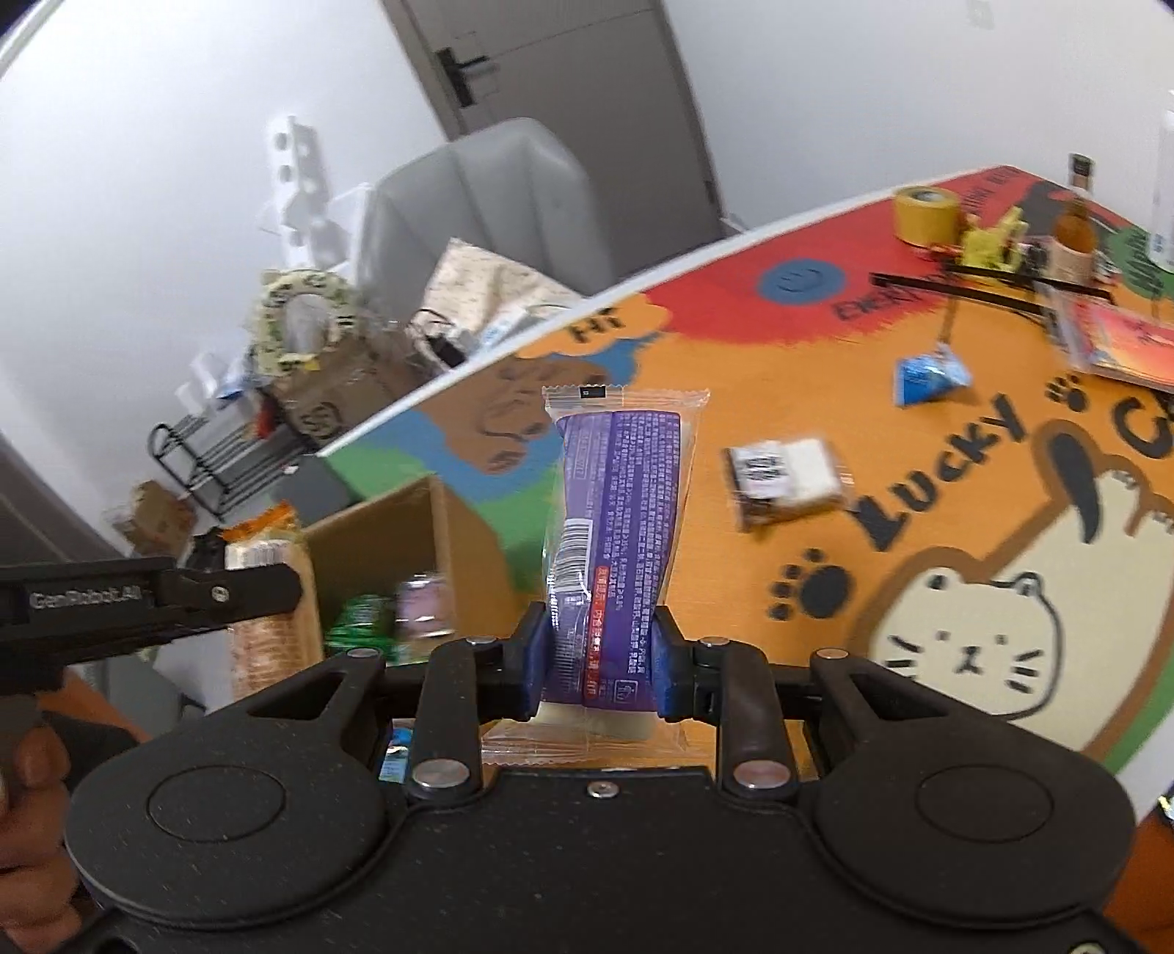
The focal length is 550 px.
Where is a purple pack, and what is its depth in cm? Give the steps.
Pixel: (624, 529)
Edge pixels: (545, 545), (673, 552)
Span in pixels = √((673 - 545)² + (552 - 545)²) = 128 px
Physical span ≈ 3.5 cm
Distance = focal length × physical span / span in pixels = 550 × 3.5 / 128 = 15.0 cm
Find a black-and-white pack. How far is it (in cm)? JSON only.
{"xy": [786, 474], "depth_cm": 33.7}
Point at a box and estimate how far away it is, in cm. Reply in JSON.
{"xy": [412, 529], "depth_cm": 35.4}
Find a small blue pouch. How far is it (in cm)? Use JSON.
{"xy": [929, 375], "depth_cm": 35.0}
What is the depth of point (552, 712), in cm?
13.3
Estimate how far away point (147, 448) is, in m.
1.849
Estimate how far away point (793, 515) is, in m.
0.347
